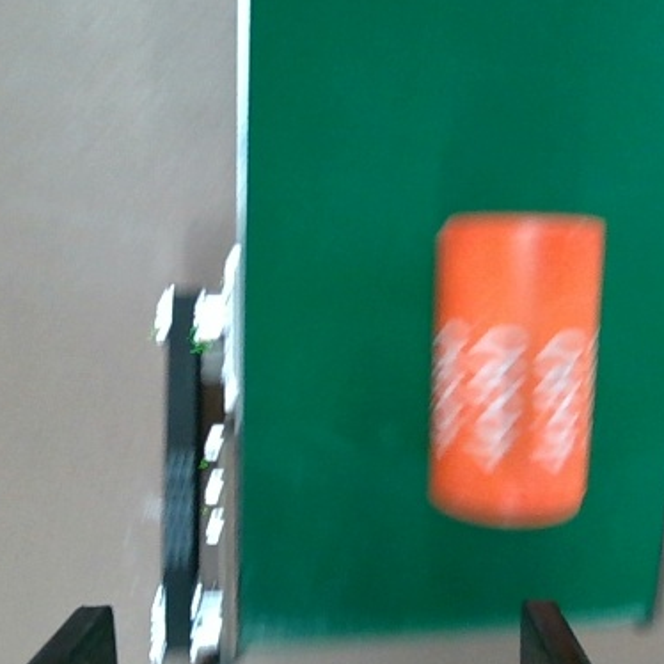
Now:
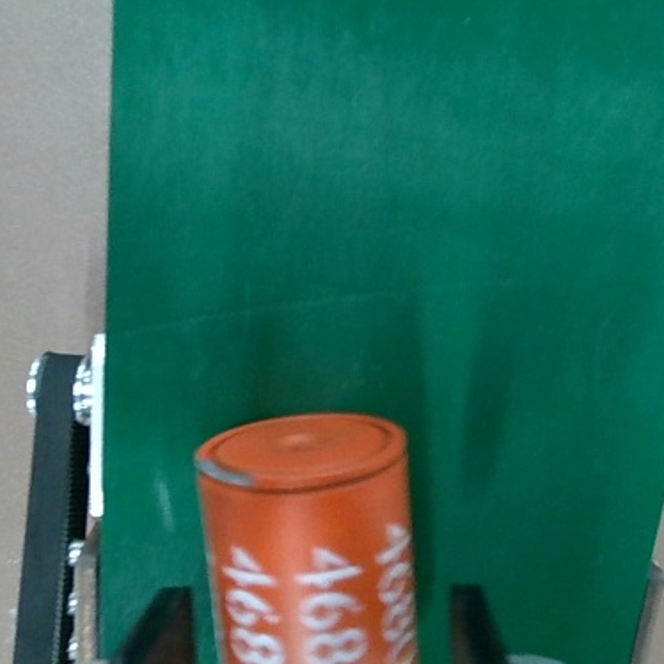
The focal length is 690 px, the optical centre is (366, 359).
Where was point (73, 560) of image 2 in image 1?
[205, 457]
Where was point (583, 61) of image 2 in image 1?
[585, 17]
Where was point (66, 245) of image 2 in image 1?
[164, 213]
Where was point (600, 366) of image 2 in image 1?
[620, 253]
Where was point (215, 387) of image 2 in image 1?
[325, 289]
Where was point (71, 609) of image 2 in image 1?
[207, 498]
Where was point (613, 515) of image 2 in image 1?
[641, 375]
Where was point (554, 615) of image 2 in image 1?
[603, 464]
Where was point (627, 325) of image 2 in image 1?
[637, 219]
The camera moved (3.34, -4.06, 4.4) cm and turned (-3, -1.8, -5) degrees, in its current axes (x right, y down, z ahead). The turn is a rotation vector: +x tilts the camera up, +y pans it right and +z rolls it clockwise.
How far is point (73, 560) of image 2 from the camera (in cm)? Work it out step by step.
Same point in image 1: (205, 457)
Lens distortion: small
Without the rotation = (205, 457) rotated by (3, 1.8, 5) degrees = (222, 407)
Disparity in y = 407 - 560 = -153 px
Pixels from centre = 407 - 359 = 48 px
Depth = (focal length * move down - pixels from centre * move ahead) / disparity = (690 * (-4.06) - 48 * 4.4) / (-153) = (-2801.4 - 211.2) / (-153) = -3012.6 / (-153) = 19.7 cm
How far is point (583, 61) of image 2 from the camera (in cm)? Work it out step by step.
Same point in image 1: (585, 17)
Lens distortion: small
Without the rotation = (585, 17) rotated by (3, 1.8, 5) degrees = (647, -11)
Disparity in y = -11 - 61 = -72 px
Pixels from centre = -11 - 359 = -370 px
Depth = (focal length * move down - pixels from centre * move ahead) / disparity = (690 * (-4.06) - (-370) * 4.4) / (-72) = (-2801.4 - (-1628)) / (-72) = -1173.4 / (-72) = 16.3 cm
